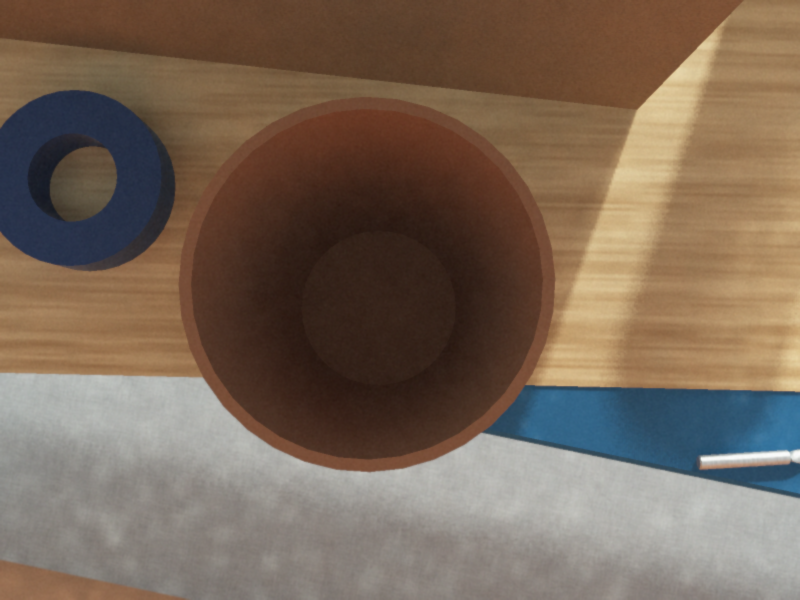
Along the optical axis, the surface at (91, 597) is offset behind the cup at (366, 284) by 632 mm.
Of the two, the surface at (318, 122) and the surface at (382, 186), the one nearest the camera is the surface at (318, 122).
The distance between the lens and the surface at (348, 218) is 291 mm.
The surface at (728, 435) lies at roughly 313 mm from the camera.
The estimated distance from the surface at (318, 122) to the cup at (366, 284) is 112 mm.
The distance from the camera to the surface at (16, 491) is 1012 mm.
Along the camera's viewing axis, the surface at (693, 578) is 1005 mm out.
